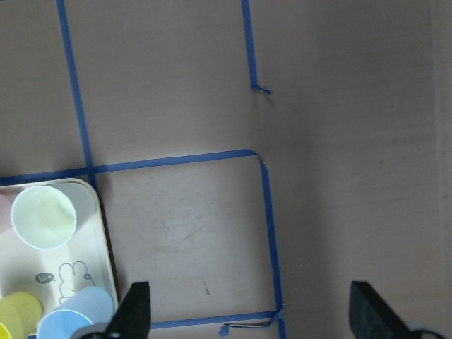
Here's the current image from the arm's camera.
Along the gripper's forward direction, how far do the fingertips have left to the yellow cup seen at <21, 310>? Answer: I'd say 25.5 centimeters.
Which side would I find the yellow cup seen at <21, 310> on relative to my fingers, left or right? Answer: Left, judging by the image.
